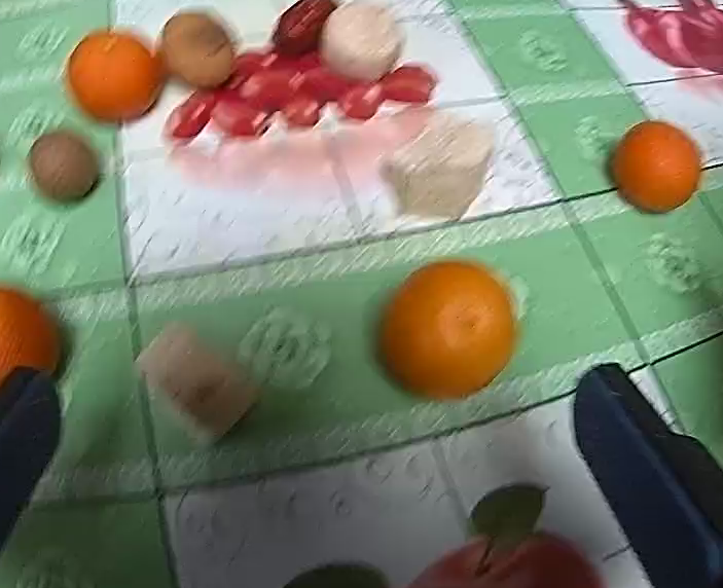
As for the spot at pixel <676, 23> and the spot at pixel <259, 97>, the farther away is the spot at pixel <676, 23>.
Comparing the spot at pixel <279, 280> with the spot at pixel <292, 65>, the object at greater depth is the spot at pixel <292, 65>.
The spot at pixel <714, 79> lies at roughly 23.8 cm from the camera.
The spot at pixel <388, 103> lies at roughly 20.9 cm from the camera.
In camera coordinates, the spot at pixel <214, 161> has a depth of 19.1 cm.
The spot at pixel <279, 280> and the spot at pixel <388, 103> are 7.8 cm apart.
